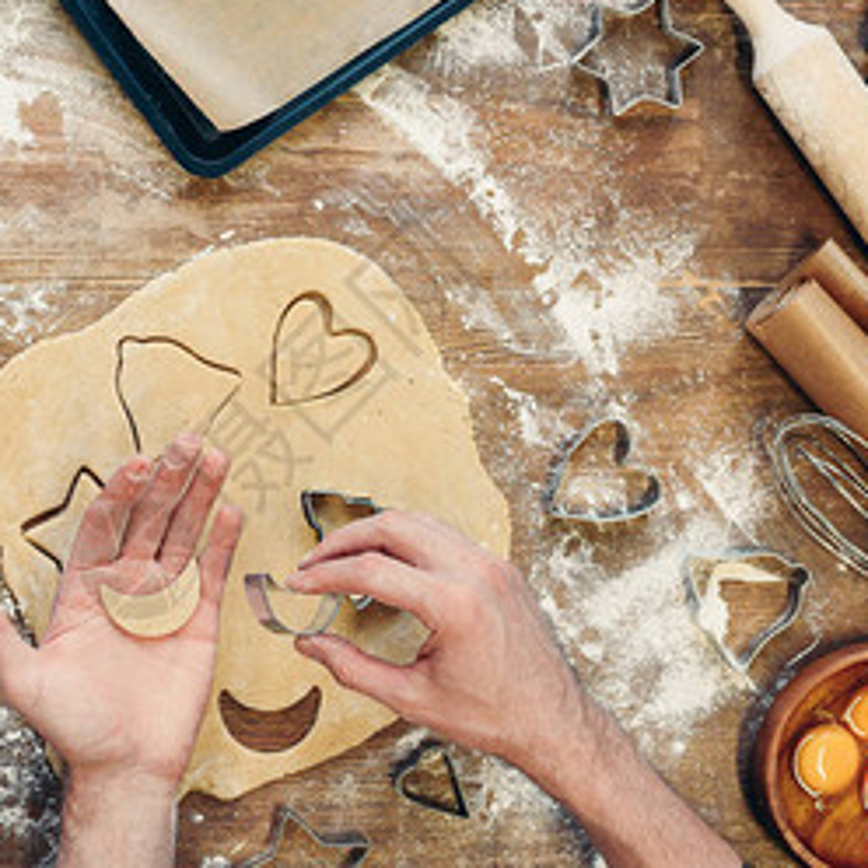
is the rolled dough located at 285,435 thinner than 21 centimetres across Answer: no
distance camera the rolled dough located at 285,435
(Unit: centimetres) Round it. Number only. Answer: 91
